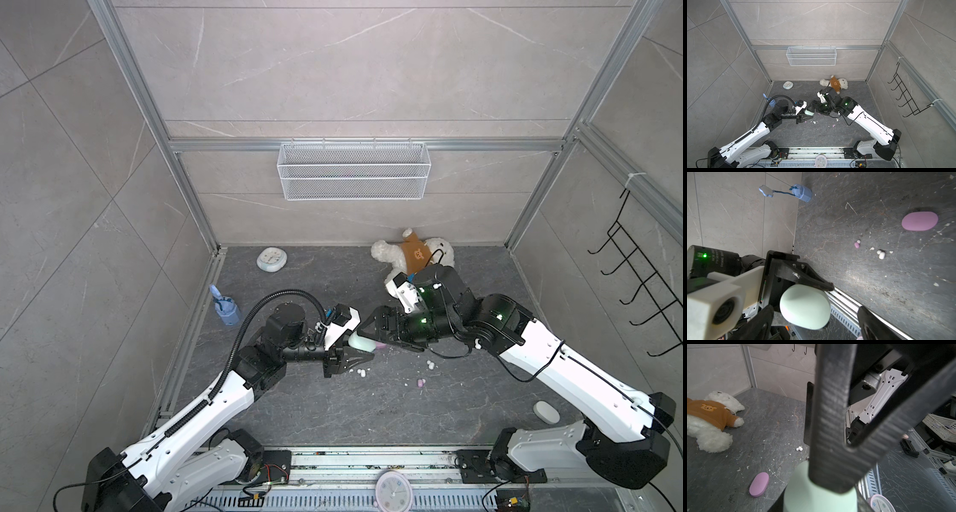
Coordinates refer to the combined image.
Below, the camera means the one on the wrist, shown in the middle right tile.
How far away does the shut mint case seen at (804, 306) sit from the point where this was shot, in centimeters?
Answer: Around 10.4 centimeters.
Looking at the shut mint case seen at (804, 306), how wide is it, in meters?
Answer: Somewhere near 0.059 meters.
